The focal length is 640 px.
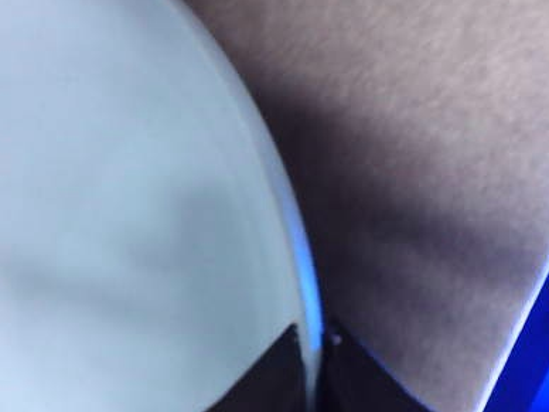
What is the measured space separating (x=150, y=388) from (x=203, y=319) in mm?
27

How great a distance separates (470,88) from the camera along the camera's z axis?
17.1 cm

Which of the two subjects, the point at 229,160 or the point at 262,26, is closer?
the point at 229,160

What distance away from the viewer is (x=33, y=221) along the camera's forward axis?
190mm

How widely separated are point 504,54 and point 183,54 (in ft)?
0.28

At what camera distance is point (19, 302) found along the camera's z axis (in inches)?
7.69

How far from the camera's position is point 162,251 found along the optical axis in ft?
0.56

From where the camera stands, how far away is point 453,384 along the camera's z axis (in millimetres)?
170

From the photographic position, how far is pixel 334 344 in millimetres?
115

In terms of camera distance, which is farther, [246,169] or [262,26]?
[262,26]

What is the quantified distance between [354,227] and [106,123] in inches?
2.81

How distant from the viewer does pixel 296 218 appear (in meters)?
0.13

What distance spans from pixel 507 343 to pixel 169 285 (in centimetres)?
9.1

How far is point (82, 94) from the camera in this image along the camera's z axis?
17.0 centimetres

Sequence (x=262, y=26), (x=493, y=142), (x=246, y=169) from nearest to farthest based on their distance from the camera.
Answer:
(x=246, y=169) < (x=493, y=142) < (x=262, y=26)

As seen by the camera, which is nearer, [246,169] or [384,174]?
[246,169]

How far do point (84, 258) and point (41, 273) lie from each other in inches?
0.66

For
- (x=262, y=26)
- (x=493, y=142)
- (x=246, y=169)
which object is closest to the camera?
(x=246, y=169)

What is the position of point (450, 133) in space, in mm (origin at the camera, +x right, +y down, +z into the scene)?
(48, -20, 172)

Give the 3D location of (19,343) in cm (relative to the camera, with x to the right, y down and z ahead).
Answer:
(-7.5, 4.1, 19.7)

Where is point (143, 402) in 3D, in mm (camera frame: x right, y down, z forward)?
(-35, 53, 176)

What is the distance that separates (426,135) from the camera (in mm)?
174

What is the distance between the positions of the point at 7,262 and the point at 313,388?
0.380 ft
